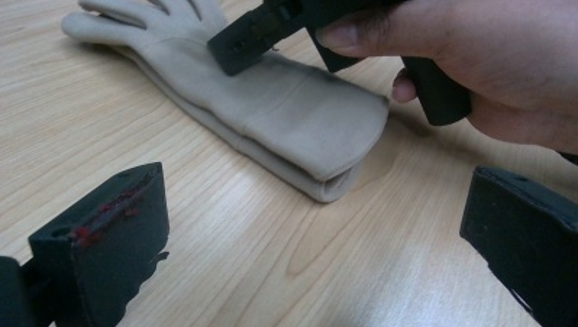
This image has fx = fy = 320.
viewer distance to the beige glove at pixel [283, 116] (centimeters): 17.1
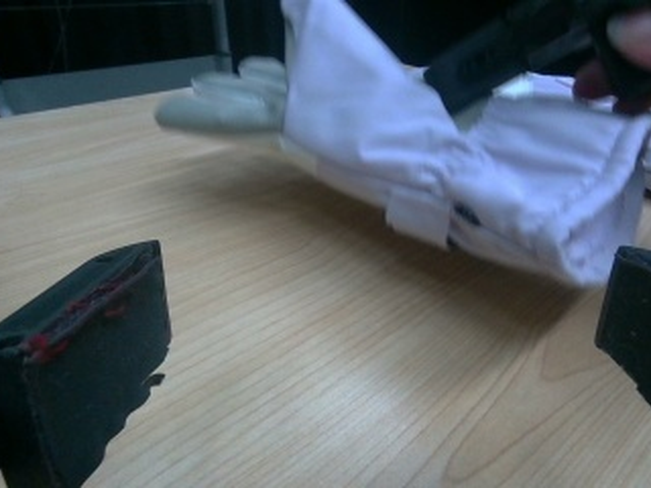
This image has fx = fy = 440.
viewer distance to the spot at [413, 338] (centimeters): 18.1
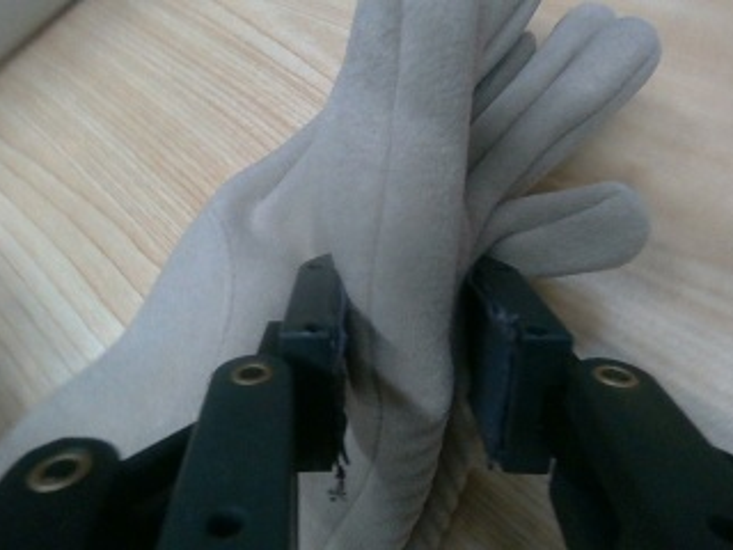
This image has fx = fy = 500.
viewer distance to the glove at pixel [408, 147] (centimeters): 8.2
